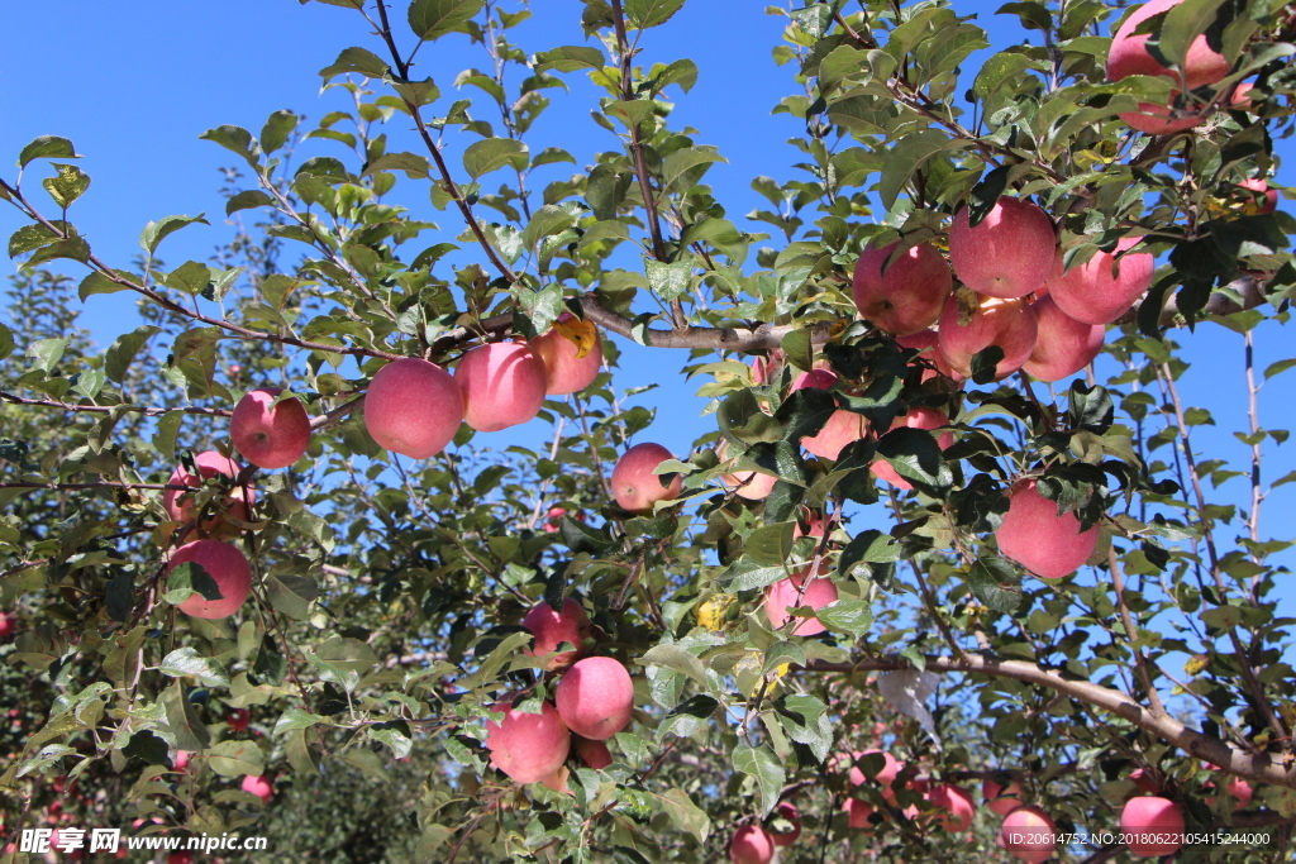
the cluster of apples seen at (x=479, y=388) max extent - 22cm
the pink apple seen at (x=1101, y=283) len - 8cm
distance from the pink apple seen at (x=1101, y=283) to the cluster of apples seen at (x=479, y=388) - 51cm
